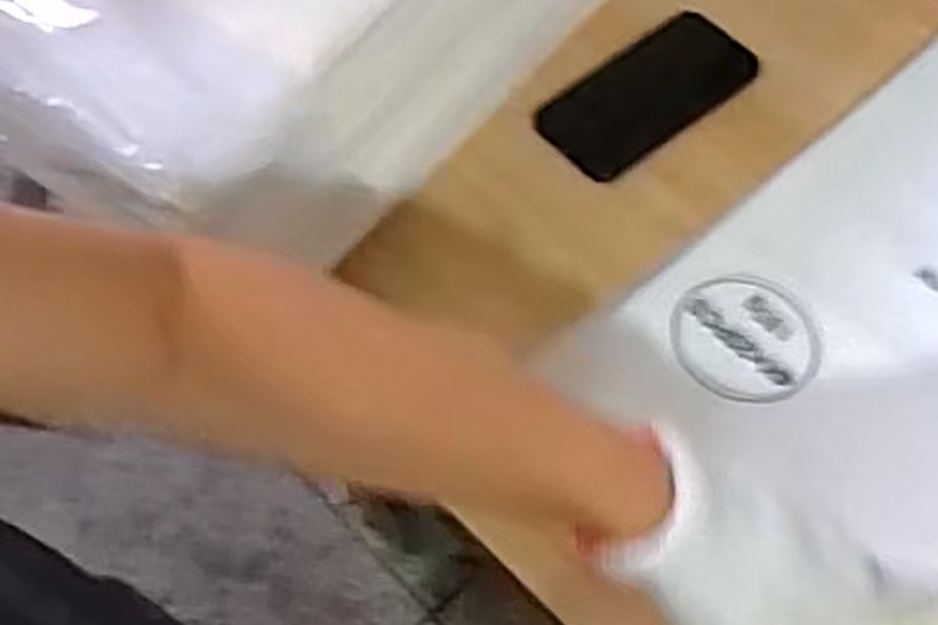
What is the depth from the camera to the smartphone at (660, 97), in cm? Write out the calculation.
Edges: (560, 158), (733, 35)
Real size across the line of sight: about 14.5 cm
Size in the image = sqrt((733 - 560)^2 + (158 - 35)^2) = 212 px
Focal length: about 1110 px
Distance = focal length * real size / size in the image = 1110 * 14.5 / 212 = 75.9 cm
